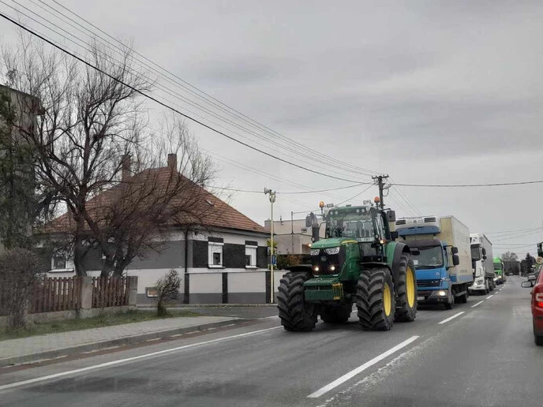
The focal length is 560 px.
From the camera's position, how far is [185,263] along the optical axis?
29.5 m

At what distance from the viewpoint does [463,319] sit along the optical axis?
15.6 metres

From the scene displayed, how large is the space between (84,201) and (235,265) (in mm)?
16265

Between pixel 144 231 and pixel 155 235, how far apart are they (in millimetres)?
1330

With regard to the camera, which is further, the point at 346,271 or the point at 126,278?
the point at 126,278

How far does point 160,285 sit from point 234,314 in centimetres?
333

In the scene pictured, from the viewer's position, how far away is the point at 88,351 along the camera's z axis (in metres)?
11.2

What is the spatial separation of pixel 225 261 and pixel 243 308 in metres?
7.42

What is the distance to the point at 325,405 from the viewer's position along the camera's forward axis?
19.5 feet

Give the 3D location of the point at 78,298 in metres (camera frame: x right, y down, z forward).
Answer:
(-5.75, 2.84, 16.77)

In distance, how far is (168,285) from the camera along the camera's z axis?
60.5ft

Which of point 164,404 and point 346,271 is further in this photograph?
point 346,271

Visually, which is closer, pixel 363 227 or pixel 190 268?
pixel 363 227

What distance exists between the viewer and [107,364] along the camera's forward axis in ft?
30.6

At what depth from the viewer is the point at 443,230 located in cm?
2203

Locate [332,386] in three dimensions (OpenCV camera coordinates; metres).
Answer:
(0.75, 2.25, 6.85)

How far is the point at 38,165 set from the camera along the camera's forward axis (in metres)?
15.8

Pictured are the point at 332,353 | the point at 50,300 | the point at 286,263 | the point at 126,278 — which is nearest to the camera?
the point at 332,353

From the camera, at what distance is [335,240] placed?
13.6 meters

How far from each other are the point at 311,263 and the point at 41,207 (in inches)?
315

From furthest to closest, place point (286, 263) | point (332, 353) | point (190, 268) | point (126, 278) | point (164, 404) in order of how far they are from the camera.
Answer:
point (286, 263) → point (190, 268) → point (126, 278) → point (332, 353) → point (164, 404)

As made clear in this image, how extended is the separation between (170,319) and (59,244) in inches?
161

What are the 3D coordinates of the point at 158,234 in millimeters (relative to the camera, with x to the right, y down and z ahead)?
(-3881, 1071, 19260)
